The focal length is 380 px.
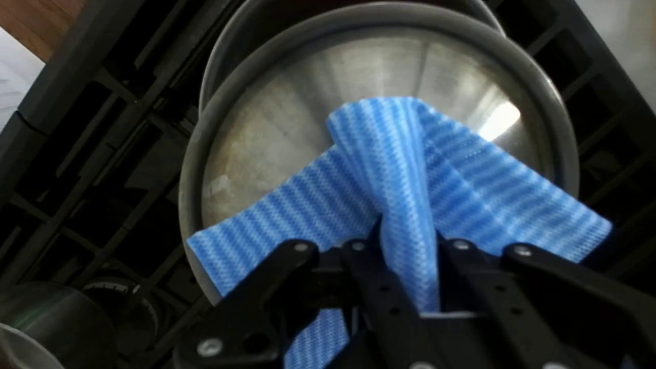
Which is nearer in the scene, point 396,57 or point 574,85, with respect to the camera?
point 396,57

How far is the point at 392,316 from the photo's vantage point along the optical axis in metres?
0.09

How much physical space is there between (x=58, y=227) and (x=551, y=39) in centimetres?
45.9

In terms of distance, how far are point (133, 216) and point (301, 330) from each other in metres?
0.28

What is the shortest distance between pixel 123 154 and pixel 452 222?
30.2 centimetres

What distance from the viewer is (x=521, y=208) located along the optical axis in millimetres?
157

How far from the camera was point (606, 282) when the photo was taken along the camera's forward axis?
106 mm

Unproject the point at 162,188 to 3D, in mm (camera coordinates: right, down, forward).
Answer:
(-147, 3, 336)

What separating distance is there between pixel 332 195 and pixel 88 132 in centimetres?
29.2

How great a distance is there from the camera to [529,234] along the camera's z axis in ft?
0.52

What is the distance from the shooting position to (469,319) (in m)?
0.10

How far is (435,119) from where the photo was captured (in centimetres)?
15.8

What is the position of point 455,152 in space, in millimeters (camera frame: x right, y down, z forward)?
(54, -14, 160)

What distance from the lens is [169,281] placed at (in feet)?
1.27

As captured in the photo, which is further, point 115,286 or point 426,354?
point 115,286

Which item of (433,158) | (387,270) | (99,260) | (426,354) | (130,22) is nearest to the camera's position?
(426,354)

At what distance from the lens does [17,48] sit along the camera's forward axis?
1.13m
